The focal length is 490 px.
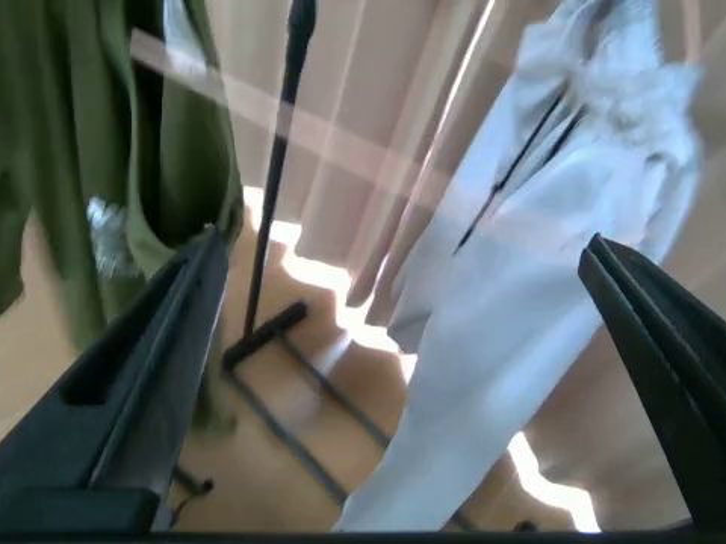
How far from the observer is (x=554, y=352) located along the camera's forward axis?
1.115 ft

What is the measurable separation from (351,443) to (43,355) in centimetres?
69.3

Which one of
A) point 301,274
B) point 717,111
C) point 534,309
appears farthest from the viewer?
point 301,274

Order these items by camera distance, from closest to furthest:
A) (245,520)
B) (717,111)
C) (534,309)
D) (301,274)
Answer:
1. (534,309)
2. (717,111)
3. (245,520)
4. (301,274)

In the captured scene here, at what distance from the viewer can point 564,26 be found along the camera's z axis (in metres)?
0.437

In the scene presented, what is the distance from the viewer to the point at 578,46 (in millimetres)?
434

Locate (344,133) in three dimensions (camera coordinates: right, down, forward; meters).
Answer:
(-0.040, -0.291, 1.034)

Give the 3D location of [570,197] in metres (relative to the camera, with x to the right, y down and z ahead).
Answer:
(0.140, -0.050, 0.328)

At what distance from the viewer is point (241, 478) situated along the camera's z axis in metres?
0.990

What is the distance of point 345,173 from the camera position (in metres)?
1.105

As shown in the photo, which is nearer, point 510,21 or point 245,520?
point 510,21

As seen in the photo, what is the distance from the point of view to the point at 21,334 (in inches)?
42.47

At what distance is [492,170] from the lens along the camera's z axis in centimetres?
59.9

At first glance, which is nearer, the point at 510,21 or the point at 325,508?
the point at 510,21

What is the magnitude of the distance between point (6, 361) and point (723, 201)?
134.4cm

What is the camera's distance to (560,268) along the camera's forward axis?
0.318 m

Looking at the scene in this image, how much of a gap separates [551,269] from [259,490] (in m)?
0.859

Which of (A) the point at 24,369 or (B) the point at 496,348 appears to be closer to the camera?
(B) the point at 496,348

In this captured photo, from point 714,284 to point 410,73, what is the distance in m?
0.607

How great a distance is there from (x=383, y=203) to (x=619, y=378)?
605mm

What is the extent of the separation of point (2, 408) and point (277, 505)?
1.909 ft

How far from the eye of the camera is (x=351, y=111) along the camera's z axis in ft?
3.214

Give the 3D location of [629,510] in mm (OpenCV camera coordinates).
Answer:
(595, 532, 1076)
